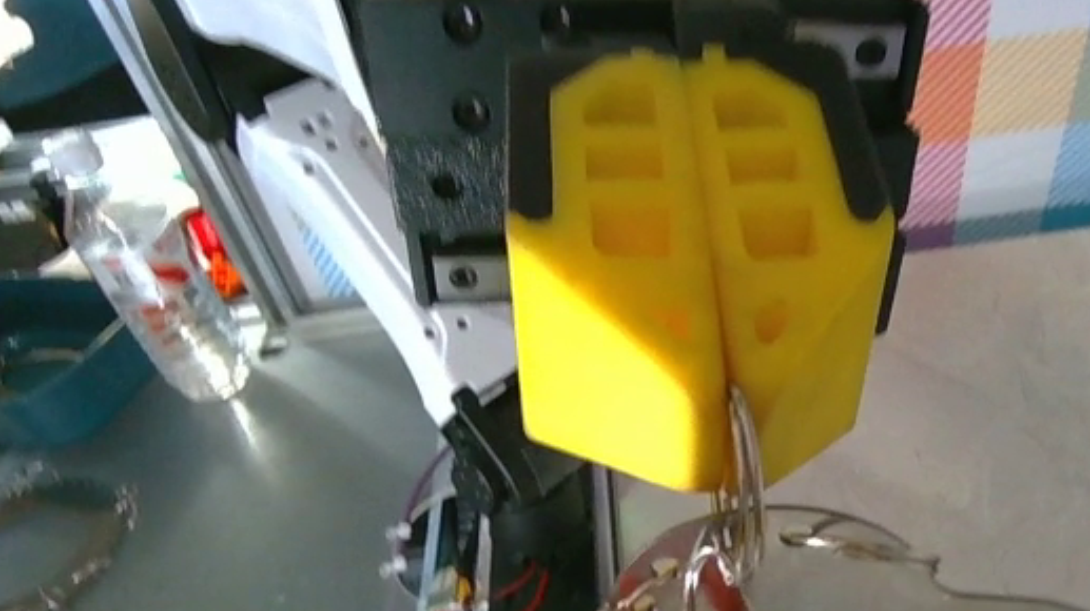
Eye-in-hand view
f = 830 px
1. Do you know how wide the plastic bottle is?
7.1 centimetres
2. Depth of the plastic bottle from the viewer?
60.6 centimetres
